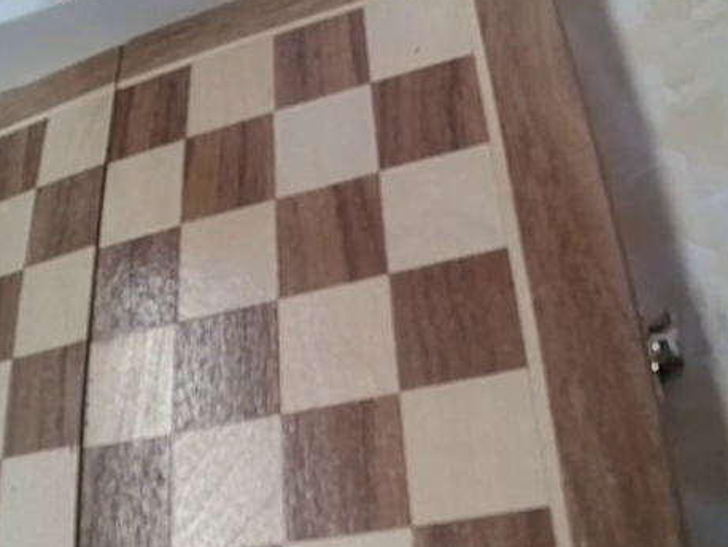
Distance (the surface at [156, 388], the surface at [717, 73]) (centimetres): 17.8
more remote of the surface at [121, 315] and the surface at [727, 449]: surface at [121, 315]
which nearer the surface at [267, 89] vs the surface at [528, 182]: surface at [528, 182]
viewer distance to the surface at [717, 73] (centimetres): 21.7
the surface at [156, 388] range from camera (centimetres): 20.6
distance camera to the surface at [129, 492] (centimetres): 19.6
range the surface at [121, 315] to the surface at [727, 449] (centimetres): 16.1
